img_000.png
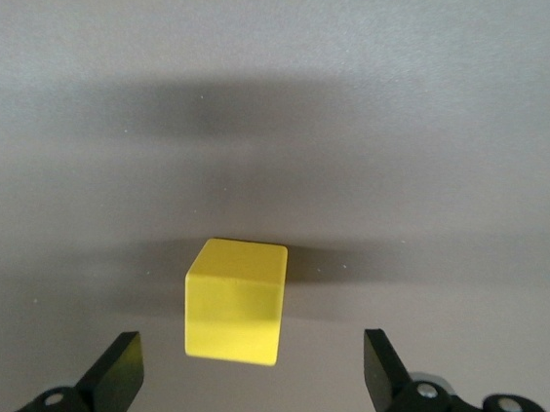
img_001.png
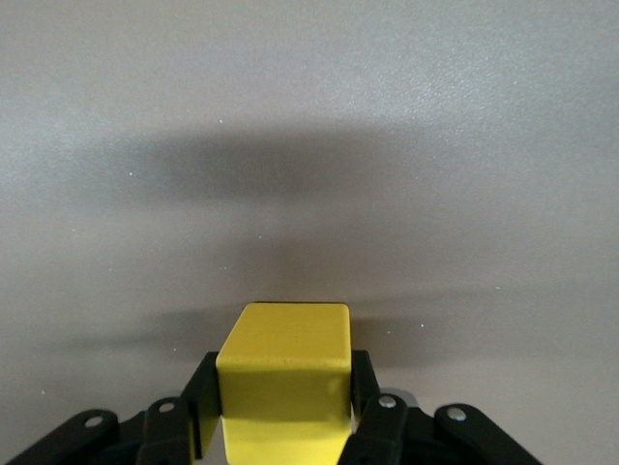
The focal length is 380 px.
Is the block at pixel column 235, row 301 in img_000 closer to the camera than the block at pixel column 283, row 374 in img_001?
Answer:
no
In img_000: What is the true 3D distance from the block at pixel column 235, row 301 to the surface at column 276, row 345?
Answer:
about 1.3 inches
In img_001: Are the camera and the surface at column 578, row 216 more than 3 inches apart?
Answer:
yes
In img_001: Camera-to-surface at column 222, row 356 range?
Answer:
about 5.5 inches
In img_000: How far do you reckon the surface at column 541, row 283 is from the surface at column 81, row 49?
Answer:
about 12.0 inches
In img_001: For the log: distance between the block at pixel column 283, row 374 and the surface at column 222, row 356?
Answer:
about 0.9 inches
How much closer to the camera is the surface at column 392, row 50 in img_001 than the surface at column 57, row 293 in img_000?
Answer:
4.2 inches
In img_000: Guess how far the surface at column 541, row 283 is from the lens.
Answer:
about 9.0 inches
